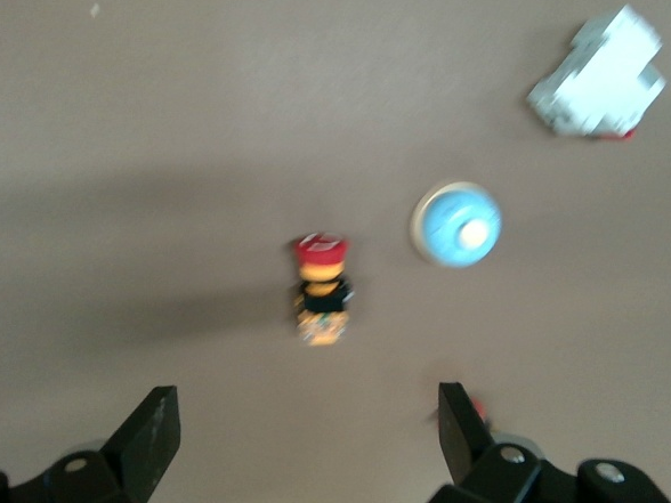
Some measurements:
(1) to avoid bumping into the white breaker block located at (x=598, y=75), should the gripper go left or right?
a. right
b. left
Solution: b.
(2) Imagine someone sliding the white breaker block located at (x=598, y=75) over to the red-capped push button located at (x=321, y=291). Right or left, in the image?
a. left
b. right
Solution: a.
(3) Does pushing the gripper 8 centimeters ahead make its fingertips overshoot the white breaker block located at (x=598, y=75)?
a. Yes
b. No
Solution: b.
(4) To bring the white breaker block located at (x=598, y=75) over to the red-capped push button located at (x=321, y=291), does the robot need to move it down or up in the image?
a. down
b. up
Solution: a.
